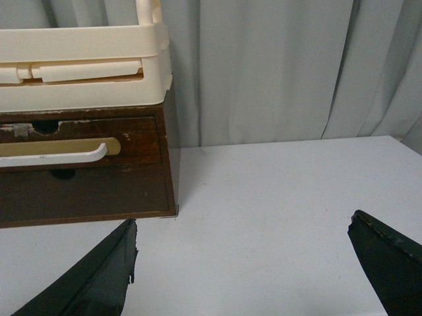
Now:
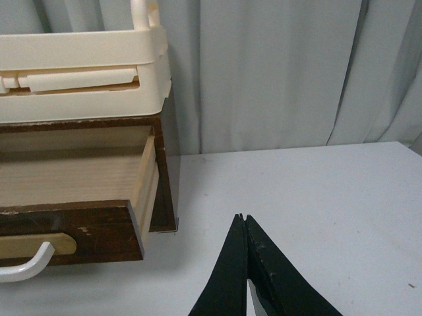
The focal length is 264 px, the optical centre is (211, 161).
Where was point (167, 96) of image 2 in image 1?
[168, 88]
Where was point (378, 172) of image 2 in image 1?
[370, 164]
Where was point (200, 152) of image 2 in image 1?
[200, 145]
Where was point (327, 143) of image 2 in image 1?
[321, 137]
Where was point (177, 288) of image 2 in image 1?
[177, 267]
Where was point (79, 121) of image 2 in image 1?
[87, 110]
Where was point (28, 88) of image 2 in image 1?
[40, 79]
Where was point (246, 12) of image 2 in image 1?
[244, 10]
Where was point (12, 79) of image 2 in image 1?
[26, 70]
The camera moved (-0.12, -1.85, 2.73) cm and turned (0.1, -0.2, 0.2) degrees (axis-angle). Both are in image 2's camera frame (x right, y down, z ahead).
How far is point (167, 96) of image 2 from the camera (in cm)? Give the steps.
In image 1: (168, 88)
Lens distortion: small
Without the rotation = (168, 88) rotated by (-0.1, 0.2, -0.2) degrees = (169, 89)
Disparity in y = 89 - 96 = -7 px, too small to triangulate
Depth ≈ 45.0 cm
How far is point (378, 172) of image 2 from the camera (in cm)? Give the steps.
In image 1: (370, 164)
Lens distortion: small
Without the rotation = (370, 164) rotated by (-0.1, 0.2, -0.2) degrees = (371, 164)
Disparity in y = 164 - 172 = -8 px, too small to triangulate
Depth ≈ 61.2 cm
